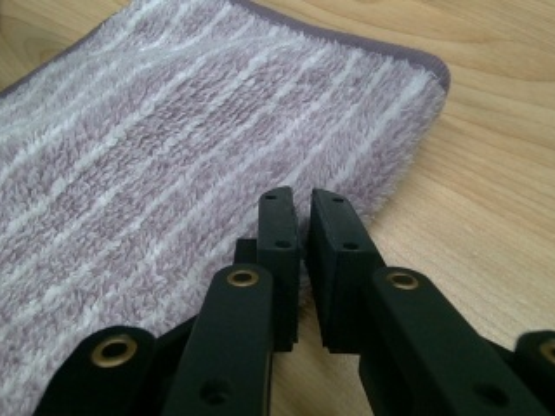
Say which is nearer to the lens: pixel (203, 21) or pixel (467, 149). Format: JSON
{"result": "pixel (467, 149)"}

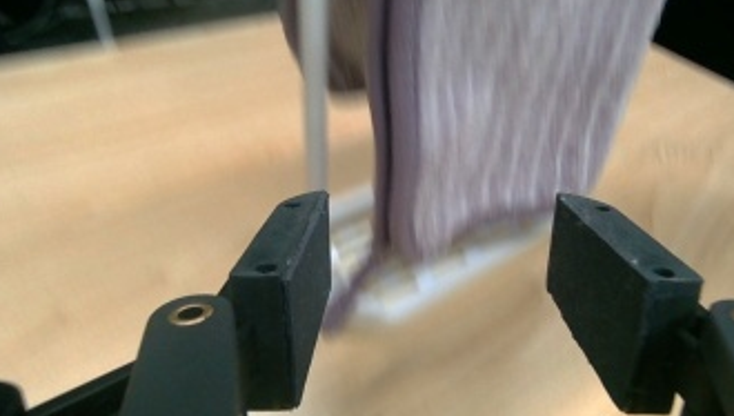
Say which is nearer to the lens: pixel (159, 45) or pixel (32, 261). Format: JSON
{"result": "pixel (32, 261)"}

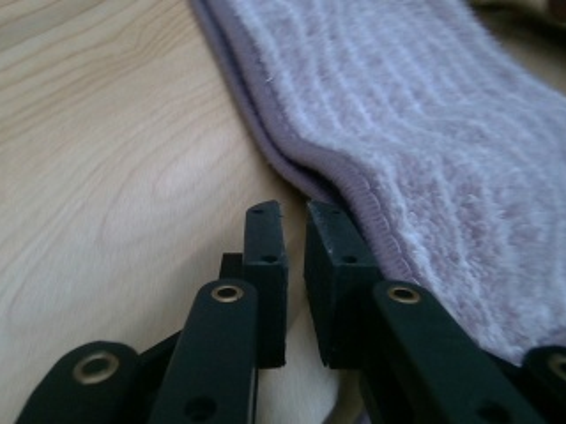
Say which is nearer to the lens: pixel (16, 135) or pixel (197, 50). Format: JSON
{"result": "pixel (16, 135)"}

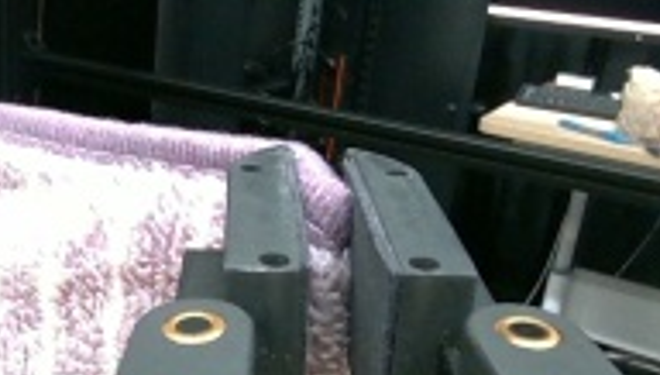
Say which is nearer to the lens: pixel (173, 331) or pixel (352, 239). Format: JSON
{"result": "pixel (173, 331)"}

